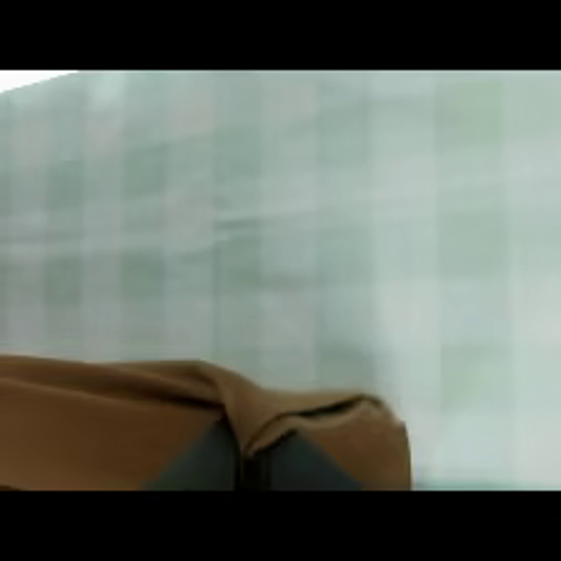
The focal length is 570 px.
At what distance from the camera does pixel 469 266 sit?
352 mm

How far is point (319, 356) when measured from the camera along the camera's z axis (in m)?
0.383

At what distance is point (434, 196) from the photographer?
1.189 feet

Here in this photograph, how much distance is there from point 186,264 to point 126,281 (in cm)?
5.6

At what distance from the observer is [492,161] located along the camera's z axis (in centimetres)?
35.0

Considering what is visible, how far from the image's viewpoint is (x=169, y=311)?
0.435m

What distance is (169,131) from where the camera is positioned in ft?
1.467

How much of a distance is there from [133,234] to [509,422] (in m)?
0.295

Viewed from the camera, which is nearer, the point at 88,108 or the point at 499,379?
the point at 499,379

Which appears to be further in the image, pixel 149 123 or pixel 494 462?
pixel 149 123

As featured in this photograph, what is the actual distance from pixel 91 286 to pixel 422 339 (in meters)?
0.262

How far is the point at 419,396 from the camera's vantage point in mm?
355

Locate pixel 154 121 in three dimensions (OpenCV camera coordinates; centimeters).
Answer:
(-7.1, -15.1, 45.5)

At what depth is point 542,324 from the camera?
0.333 metres

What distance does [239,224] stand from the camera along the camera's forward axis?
1.359 feet

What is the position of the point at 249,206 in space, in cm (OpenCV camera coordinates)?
(0.4, -7.6, 41.2)

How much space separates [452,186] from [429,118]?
0.048 meters

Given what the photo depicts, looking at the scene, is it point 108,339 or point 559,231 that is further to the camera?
point 108,339

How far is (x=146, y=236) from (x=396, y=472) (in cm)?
24.9

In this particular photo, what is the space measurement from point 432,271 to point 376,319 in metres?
0.045

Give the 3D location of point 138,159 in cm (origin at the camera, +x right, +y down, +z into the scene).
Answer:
(-8.3, -12.1, 45.4)
